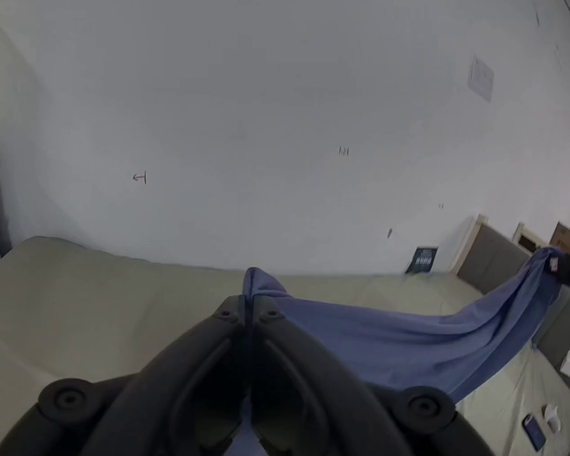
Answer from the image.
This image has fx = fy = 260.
Q1. What's the depth to the spot at pixel (71, 351)? Tell me briefly.
A1. About 37.9 centimeters.

Q2. How far into the scene is the spot at pixel (226, 103), counting from the camera? Tell me briefly.
A2. About 65.5 centimeters from the camera.

Q3. Which sits further from the lens, the spot at pixel (427, 133) or the spot at pixel (452, 267)? Answer in a sentence.
A3. The spot at pixel (452, 267) is the farther one.

